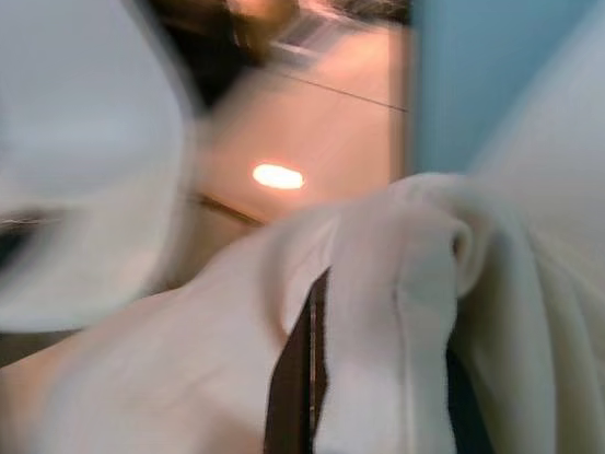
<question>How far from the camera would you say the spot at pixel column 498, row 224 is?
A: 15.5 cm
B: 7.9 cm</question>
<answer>B</answer>
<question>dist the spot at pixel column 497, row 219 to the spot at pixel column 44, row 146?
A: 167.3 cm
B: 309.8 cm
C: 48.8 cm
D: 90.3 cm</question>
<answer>D</answer>
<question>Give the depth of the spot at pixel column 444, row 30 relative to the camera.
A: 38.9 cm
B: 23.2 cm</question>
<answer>A</answer>
